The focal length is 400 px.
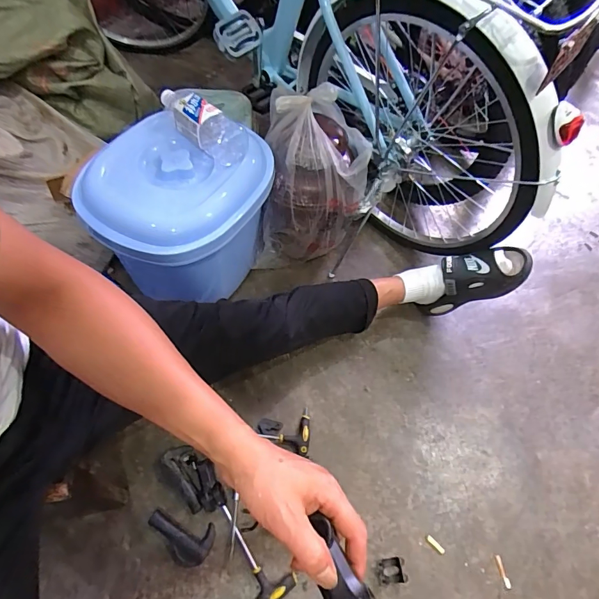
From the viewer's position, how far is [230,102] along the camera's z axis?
3.366 ft

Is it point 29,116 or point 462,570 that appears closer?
point 462,570

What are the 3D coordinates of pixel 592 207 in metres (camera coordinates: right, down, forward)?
(0.909, -0.287, 1.245)

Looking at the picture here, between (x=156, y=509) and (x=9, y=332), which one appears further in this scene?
(x=156, y=509)

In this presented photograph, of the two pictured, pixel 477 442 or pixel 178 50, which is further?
pixel 178 50

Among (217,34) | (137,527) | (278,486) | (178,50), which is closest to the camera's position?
(278,486)

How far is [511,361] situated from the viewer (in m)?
0.963

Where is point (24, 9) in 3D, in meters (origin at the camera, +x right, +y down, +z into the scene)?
(-0.641, -0.675, 0.935)

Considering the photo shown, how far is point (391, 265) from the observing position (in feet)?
3.502

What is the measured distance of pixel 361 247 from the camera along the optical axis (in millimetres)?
1101

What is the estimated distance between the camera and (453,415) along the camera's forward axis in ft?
2.890

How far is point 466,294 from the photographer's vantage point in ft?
2.943

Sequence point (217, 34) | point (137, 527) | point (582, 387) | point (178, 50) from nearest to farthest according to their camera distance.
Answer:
point (137, 527)
point (217, 34)
point (582, 387)
point (178, 50)

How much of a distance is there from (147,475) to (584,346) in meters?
1.056

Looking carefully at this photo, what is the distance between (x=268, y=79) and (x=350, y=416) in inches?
33.31

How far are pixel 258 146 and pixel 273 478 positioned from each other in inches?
25.89

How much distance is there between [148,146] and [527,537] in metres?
1.036

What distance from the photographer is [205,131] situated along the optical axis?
2.446 feet

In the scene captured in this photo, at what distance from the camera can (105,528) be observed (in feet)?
2.379

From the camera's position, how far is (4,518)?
391mm

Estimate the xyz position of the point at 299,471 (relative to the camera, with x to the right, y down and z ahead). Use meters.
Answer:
(0.000, 0.150, 0.348)

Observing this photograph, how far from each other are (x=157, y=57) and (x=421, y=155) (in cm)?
113.2

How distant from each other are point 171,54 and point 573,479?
1.787 m
